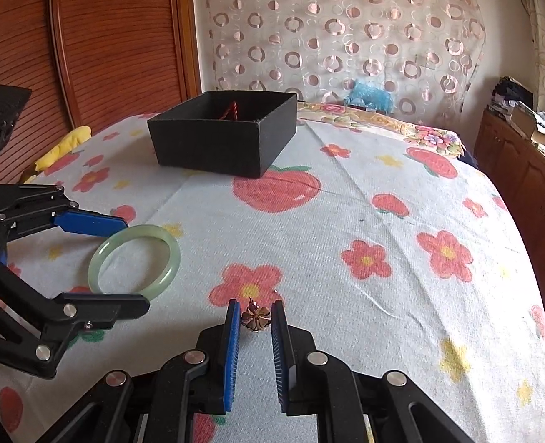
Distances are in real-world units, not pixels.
Estimate the distance that separates the spot at column 198, row 388 and the spot at column 393, row 188. Round it.
=> 24 cm
Estimate the distance that separates the spot at column 152, row 61 and the spot at column 300, row 94. Round it.
=> 132 cm
Estimate the distance that separates the spot at column 453, row 291 and the spot at column 425, row 402. Round it.
=> 12 cm
The spot at column 198, row 388 or the spot at column 152, row 61: which one is farther away from the camera?
=> The spot at column 152, row 61
please estimate depth for the spot at column 453, row 291
Round it.
=> 14 cm
Less than 12 cm from the camera: is that where the spot at column 425, row 402 is? Yes or no?
=> Yes
Where along the depth axis is the spot at column 225, row 439, counting from the camera? Round it.
=> 8 cm
what depth is the spot at column 300, row 94 at
Round it.
=> 198 cm
